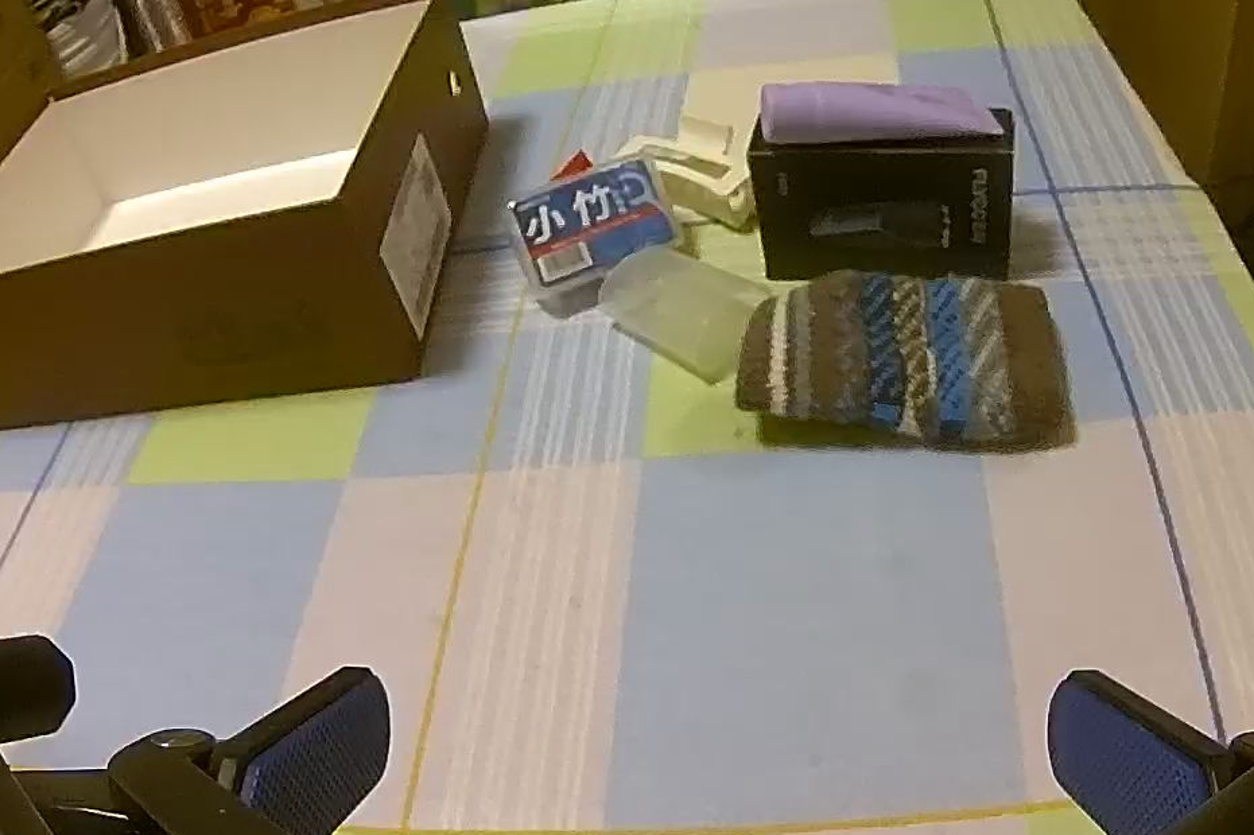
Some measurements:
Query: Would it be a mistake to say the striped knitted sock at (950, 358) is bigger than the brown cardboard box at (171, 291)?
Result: yes
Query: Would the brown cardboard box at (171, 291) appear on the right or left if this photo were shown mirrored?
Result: right
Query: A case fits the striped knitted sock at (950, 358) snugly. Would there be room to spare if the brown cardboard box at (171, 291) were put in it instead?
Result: no
